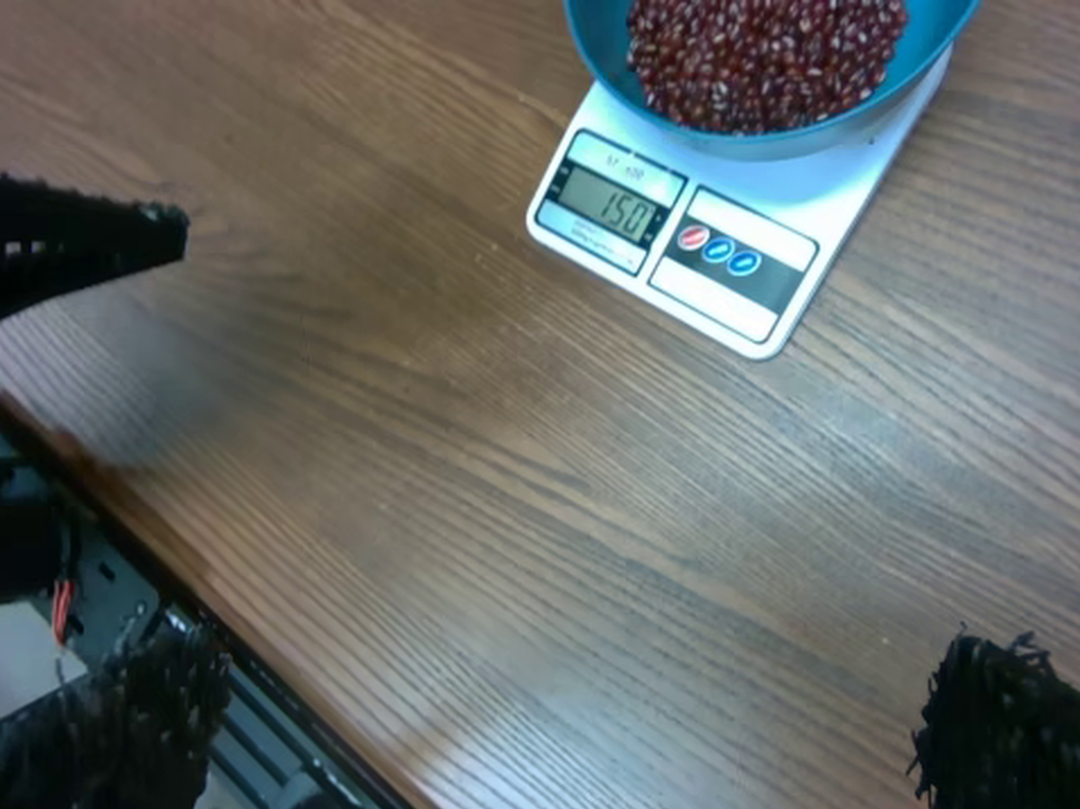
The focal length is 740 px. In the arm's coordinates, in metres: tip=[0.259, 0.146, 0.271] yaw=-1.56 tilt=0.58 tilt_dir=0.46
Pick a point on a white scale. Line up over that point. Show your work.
White scale: pixel (712, 233)
Going straight down, the gripper lands at: (742, 524)
Offset right in the picture ~ -0.011 m
Offset up in the picture ~ 0.143 m
Picture right, in the arm's axes = (cos(yaw), sin(yaw)) = (cos(-1.56), sin(-1.56)) = (0.011, -1.000)
Picture up, in the arm's axes = (-sin(yaw), cos(yaw)) = (1.000, 0.011)
Move = offset right * picture right + offset up * picture up = -0.011 * (0.011, -1.000) + 0.143 * (1.000, 0.011) = (0.143, 0.013) m
Goal = tip + move = (0.259, 0.146) + (0.143, 0.013) = (0.402, 0.159) m
Length of the move = sqrt(0.143**2 + 0.013**2) = 0.144 m
Lined up already (within 0.02 m)? 0.144 >= 0.02, so no
